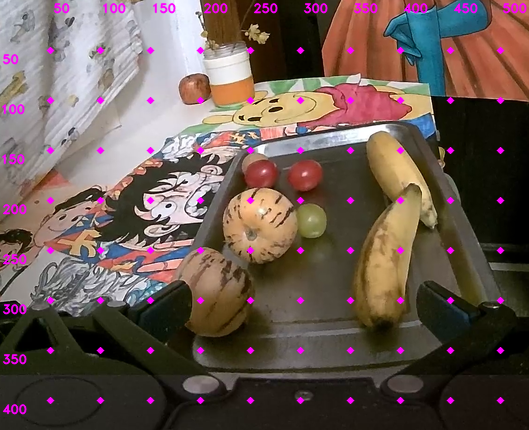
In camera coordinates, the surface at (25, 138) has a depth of 38 centimetres.
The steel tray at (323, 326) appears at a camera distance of 20 centimetres.
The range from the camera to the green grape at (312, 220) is 26 centimetres.
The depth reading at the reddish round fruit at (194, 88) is 65 centimetres.
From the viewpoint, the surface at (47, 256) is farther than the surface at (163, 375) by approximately 25 centimetres.
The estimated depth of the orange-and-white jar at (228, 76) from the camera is 58 centimetres.
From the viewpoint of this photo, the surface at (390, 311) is 17 centimetres away.
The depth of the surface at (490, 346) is 6 centimetres.
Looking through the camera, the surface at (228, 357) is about 19 centimetres away.
